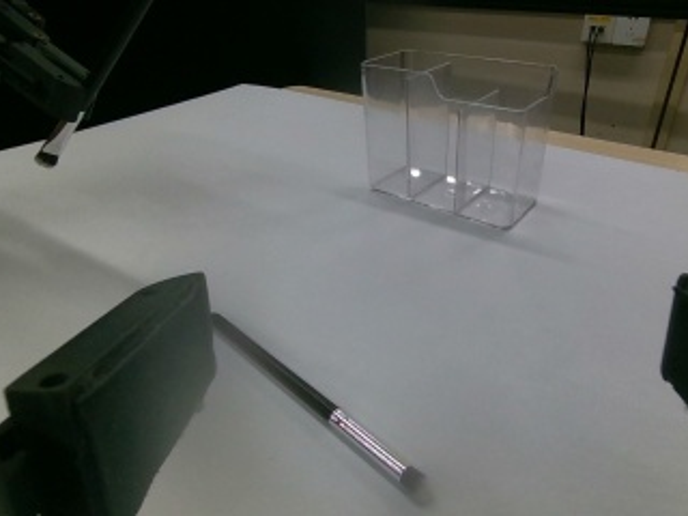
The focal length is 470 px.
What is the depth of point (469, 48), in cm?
154.8
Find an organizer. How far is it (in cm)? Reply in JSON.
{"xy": [456, 108], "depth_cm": 30.4}
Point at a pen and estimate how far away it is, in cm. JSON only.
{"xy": [366, 443], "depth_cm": 19.0}
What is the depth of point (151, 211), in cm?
36.8
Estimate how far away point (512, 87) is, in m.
0.330
